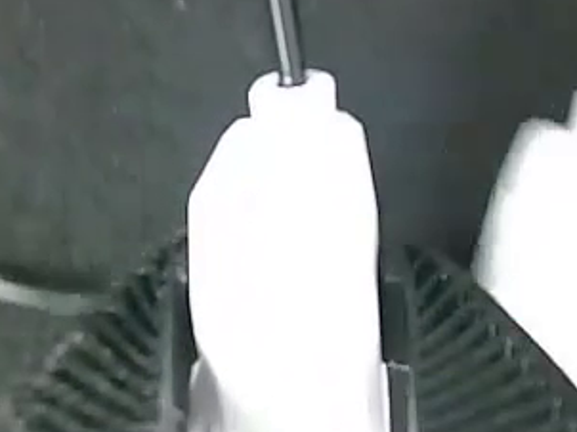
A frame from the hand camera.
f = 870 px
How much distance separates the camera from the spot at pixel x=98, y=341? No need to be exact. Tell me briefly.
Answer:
Depth: 11 cm.
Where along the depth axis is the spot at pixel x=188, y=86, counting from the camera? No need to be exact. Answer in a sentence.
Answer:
I'd estimate 17 cm.
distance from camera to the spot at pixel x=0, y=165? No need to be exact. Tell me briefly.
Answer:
Roughly 17 cm.
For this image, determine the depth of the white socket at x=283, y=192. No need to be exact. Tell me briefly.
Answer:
About 12 cm from the camera.
